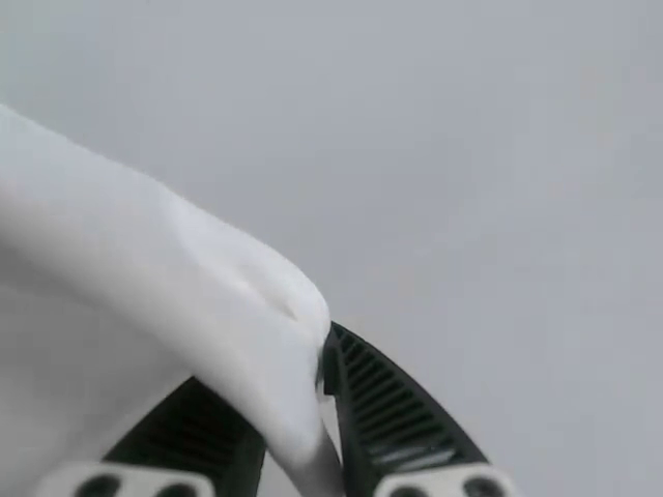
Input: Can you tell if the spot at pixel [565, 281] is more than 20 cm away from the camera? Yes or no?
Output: Yes.
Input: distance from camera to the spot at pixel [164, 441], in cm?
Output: Somewhere near 8.4 cm.
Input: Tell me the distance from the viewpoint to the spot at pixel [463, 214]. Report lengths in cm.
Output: 27.6 cm or so.
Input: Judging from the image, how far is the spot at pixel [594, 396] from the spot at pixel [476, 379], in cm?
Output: Somewhere around 8.8 cm.
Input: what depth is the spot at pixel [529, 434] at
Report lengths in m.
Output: Depth: 0.306 m.
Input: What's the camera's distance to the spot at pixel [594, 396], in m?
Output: 0.312 m from the camera.
